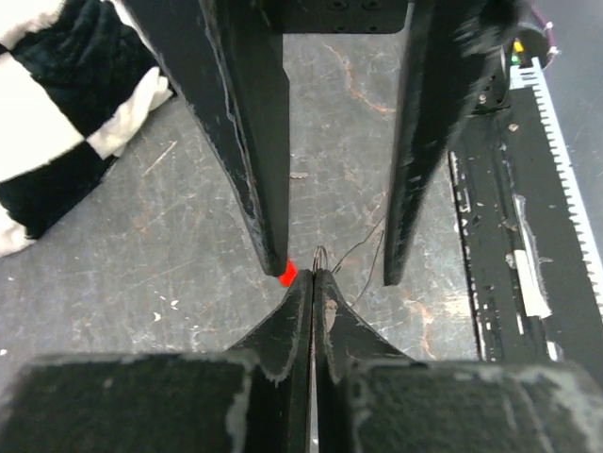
How far back from the lens is point (15, 239)?
Answer: 55.3 cm
What depth would a depth sensor at the camera report for point (455, 104)?
Answer: 8.1 cm
I'd like the distance from the camera to point (157, 84).
Answer: 57.8 cm
whats closer to the camera point (325, 95) or point (245, 207)
Answer: point (245, 207)
Which is farther from the spot the photo was taken from, point (437, 181) or point (345, 83)?
Answer: point (345, 83)
What's the length of the vector from point (437, 181) to point (455, 104)?
Answer: 41.4 cm
How far off is point (15, 239) from point (245, 207)?
Answer: 57.4 cm
In three-dimensional space, how far apart are point (345, 83) and point (325, 95)?
Answer: 3.3 cm
